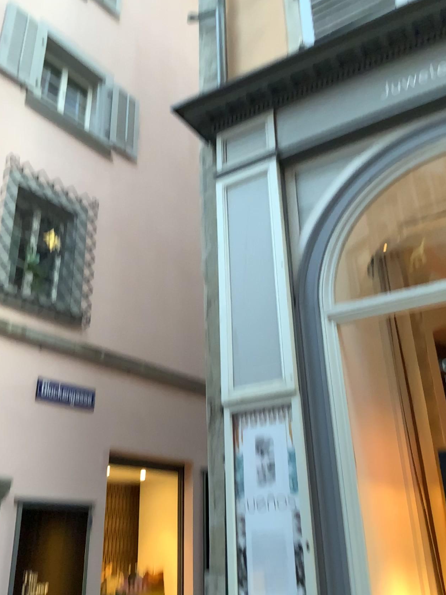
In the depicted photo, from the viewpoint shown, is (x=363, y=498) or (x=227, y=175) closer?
(x=363, y=498)

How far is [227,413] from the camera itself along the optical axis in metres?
3.57

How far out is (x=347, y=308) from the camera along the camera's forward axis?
346 cm

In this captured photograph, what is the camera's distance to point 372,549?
121 inches

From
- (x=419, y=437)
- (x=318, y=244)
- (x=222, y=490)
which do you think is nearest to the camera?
(x=222, y=490)

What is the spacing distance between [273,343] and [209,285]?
79 centimetres

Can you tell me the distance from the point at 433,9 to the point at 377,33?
37 centimetres

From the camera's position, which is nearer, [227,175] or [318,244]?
[318,244]

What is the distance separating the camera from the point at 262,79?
413 cm

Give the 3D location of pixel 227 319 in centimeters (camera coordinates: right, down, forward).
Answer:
(3, 14, 378)

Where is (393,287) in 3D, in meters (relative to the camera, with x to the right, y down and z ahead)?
(1.33, -0.08, 4.46)

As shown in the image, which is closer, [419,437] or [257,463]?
[257,463]

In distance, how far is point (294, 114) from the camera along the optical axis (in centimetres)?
409

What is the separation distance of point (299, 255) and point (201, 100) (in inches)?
60.6

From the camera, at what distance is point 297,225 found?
3815 millimetres

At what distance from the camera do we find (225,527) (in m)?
3.34

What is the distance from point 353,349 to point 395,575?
4.52 ft

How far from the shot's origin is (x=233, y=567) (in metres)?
3.22

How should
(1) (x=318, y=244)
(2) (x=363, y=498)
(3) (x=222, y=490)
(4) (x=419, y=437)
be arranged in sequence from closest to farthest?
(2) (x=363, y=498) < (3) (x=222, y=490) < (1) (x=318, y=244) < (4) (x=419, y=437)

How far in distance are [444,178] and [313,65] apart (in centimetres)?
120

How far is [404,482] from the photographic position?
3793 mm

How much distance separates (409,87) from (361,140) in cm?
44

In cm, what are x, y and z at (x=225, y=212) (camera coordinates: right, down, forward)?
(2, -61, 412)
